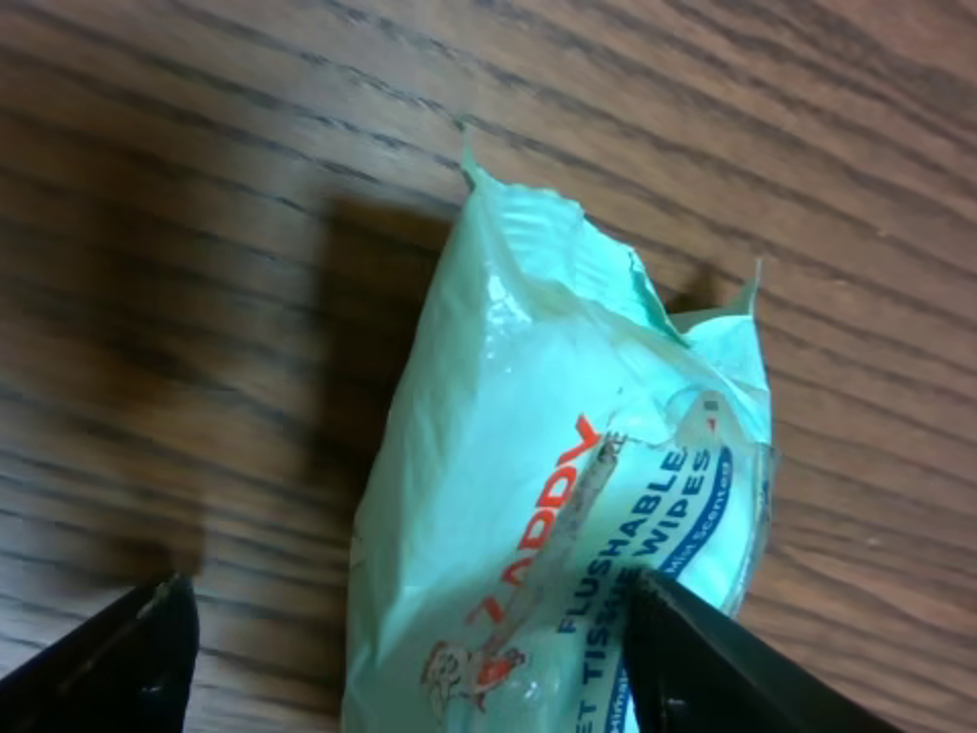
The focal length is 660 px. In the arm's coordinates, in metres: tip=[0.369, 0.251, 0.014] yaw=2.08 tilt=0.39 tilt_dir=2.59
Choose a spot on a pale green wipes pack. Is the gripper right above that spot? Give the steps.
Pale green wipes pack: pixel (556, 363)
Spot straight below the gripper: (405, 606)
Offset right in the picture ~ 0.013 m
Offset up in the picture ~ 0.038 m
Picture right, in the arm's axes = (cos(yaw), sin(yaw)) = (cos(2.08), sin(2.08)) = (-0.487, 0.873)
Picture up, in the arm's axes = (-sin(yaw), cos(yaw)) = (-0.873, -0.487)
Move = offset right * picture right + offset up * picture up = 0.013 * (-0.487, 0.873) + 0.038 * (-0.873, -0.487) = (-0.040, -0.007) m
New position = tip + move = (0.369, 0.251) + (-0.040, -0.007) = (0.329, 0.244) m
Distance to move = sqrt((-0.040)**2 + (-0.007)**2) = 0.041 m
Lined up (within 0.02 m)? 0.041 >= 0.02, so no
